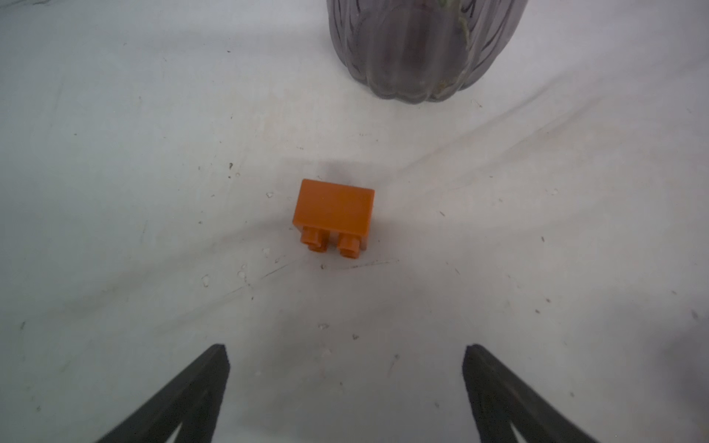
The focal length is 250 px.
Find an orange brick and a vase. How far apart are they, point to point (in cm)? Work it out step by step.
Orange brick: pixel (332, 215), depth ≈ 10.4 cm
Vase: pixel (418, 49), depth ≈ 12.0 cm
Gap across the image ≈ 8.5 cm
Depth gap = 12.0 - 10.4 = 1.6 cm
Distance = √(gap across the image² + depth gap²) = √(8.5² + 1.6²) = 8.6 cm
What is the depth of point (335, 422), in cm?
10.9
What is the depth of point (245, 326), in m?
0.122
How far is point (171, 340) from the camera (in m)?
0.122
